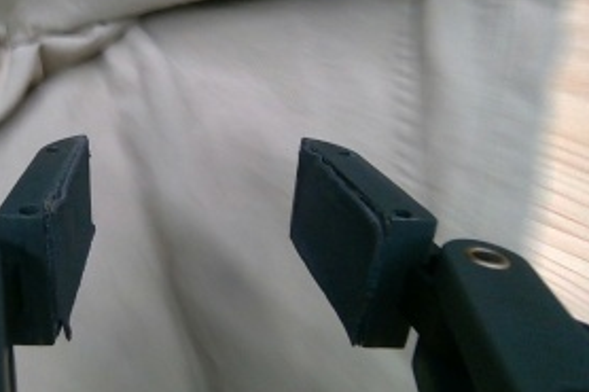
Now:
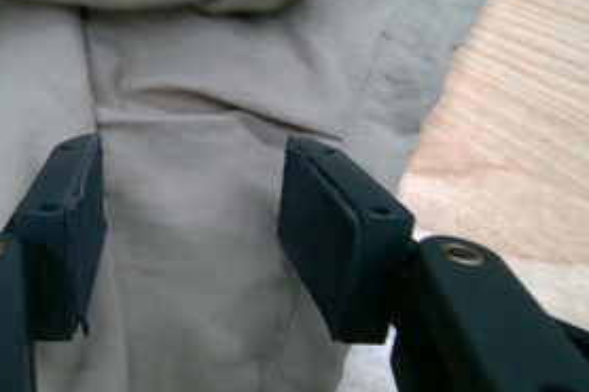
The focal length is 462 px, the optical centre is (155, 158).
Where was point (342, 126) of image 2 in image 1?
hidden
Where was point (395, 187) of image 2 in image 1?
hidden
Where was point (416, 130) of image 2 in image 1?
hidden
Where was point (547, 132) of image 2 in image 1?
hidden
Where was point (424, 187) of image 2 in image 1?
hidden
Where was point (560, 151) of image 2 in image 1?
hidden
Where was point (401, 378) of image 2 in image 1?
on the gripper
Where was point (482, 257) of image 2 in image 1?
on the gripper
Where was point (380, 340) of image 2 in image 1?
on the gripper
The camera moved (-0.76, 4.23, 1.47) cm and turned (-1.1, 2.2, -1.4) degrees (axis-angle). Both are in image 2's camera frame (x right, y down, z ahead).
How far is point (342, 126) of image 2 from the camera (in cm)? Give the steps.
Same point in image 1: hidden, so can't triangulate
Estimated depth ≈ 11.1 cm
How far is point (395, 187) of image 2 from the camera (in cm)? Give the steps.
Same point in image 1: hidden, so can't triangulate
Estimated depth ≈ 11.3 cm
